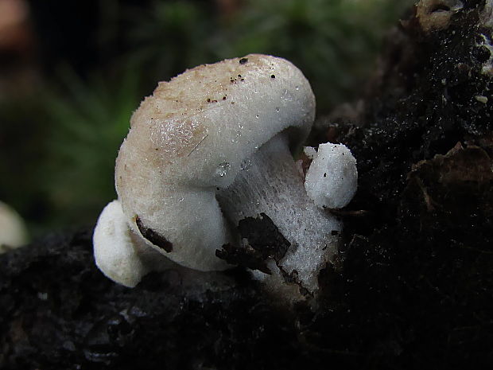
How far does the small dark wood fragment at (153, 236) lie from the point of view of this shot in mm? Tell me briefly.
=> I'd estimate 87 mm.
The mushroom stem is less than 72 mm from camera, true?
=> nope
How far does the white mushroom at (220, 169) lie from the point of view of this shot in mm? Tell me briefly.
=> The depth is 85 mm.
